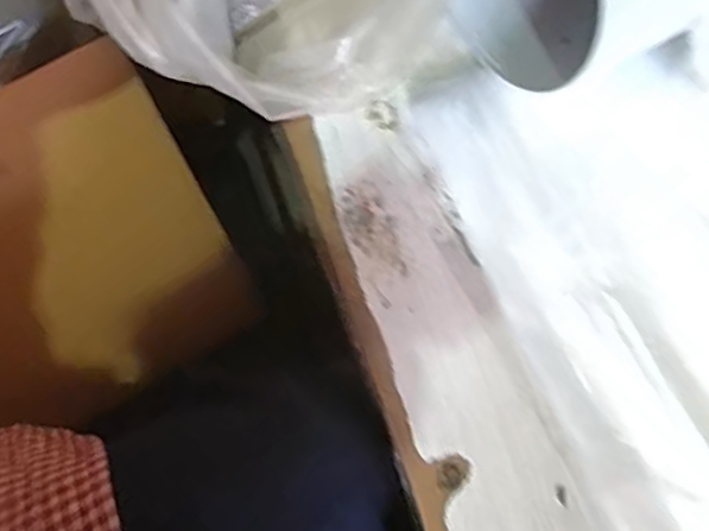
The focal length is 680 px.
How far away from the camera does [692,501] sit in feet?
1.254

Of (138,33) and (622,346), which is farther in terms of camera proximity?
(622,346)

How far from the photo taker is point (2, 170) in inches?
19.16

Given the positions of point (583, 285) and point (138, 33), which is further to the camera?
point (583, 285)

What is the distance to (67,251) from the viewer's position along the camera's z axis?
1.757 feet

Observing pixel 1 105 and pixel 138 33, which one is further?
pixel 1 105

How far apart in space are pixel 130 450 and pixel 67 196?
0.216m

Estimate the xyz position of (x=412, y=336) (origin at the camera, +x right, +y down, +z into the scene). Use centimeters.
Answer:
(3.2, 3.9, 39.1)

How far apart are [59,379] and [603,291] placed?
16.85 inches

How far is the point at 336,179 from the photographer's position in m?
0.406

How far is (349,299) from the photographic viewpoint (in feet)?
1.293

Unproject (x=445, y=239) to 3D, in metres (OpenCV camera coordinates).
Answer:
(0.053, -0.016, 0.407)

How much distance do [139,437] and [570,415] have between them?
25.4cm

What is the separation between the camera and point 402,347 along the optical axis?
389 millimetres

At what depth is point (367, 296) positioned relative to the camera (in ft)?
1.281

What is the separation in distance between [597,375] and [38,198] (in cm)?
41.3

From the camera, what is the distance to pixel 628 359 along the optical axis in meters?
0.391

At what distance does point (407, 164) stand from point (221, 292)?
0.253 meters

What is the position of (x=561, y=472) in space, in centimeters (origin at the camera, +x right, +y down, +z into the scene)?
(11.0, 11.0, 38.6)

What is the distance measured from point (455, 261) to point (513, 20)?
16.5 centimetres

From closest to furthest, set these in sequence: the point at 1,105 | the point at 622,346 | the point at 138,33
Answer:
the point at 138,33
the point at 622,346
the point at 1,105

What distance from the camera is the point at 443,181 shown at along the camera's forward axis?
1.360 feet

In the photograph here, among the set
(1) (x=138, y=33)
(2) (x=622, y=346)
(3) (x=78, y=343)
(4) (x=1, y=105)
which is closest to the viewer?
(1) (x=138, y=33)
